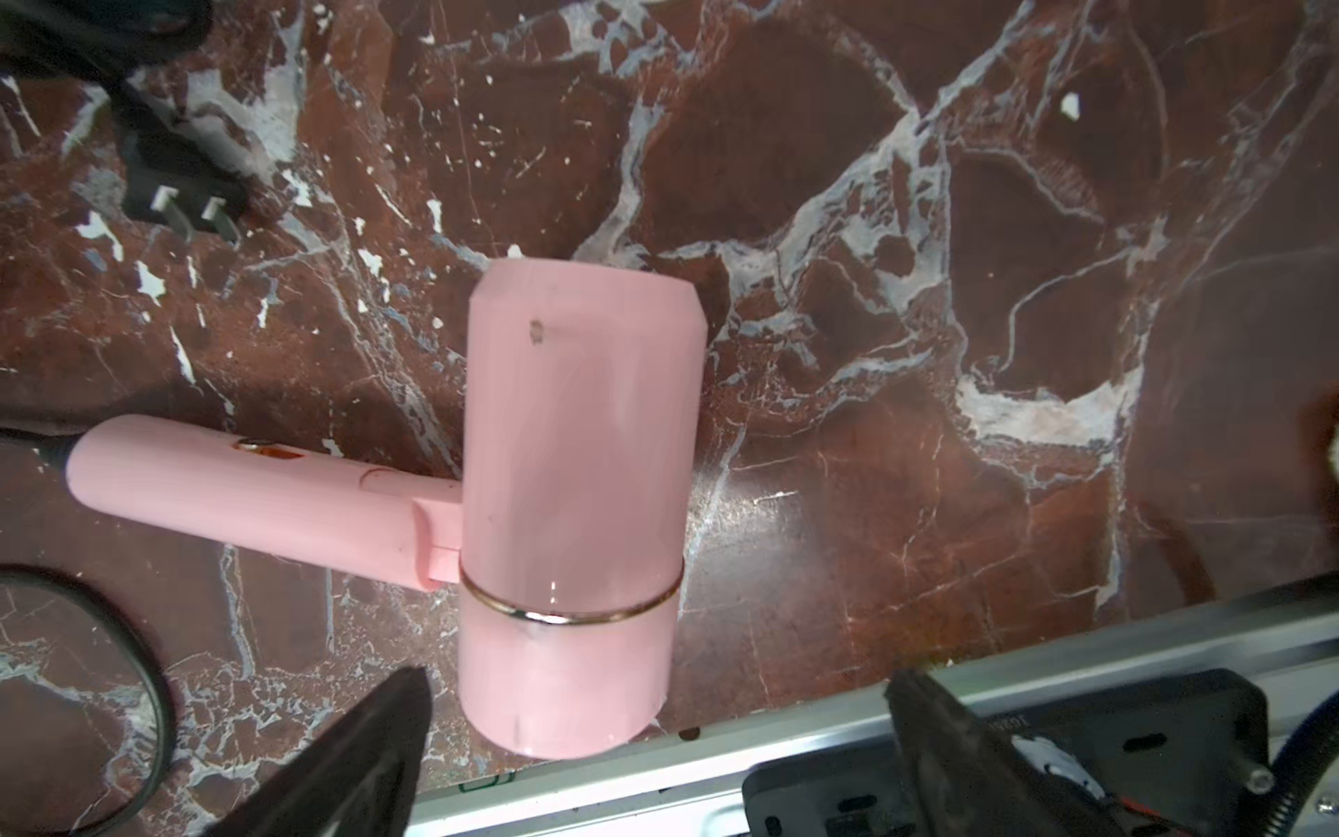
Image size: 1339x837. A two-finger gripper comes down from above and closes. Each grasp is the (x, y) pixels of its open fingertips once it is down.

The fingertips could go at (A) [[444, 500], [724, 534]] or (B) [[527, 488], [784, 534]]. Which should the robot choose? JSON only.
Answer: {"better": "A", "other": "finger_hits_object"}

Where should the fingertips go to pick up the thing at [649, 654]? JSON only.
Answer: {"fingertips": [[448, 472], [723, 499]]}

